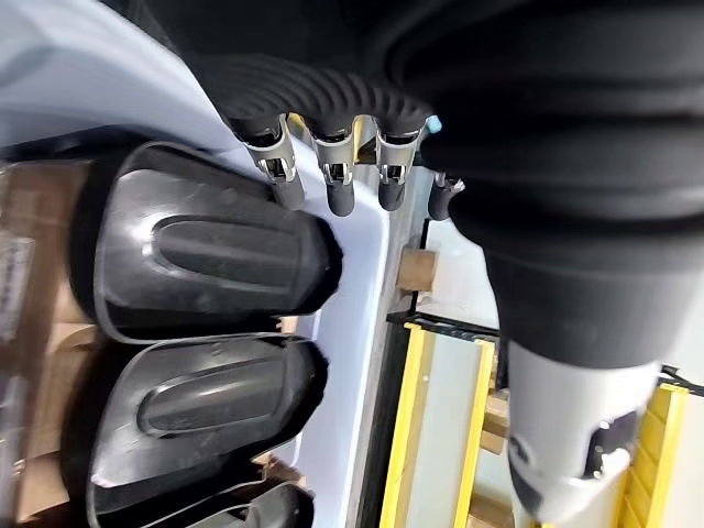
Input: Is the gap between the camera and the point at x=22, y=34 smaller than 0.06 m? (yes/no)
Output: No.
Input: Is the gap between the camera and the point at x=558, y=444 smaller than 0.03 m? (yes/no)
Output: No.
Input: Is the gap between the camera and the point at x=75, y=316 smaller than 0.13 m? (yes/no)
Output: No.
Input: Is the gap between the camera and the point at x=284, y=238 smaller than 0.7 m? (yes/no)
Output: Yes.
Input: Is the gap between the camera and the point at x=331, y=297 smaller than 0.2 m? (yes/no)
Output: No.
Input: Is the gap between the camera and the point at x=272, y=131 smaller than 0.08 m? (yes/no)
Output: No.
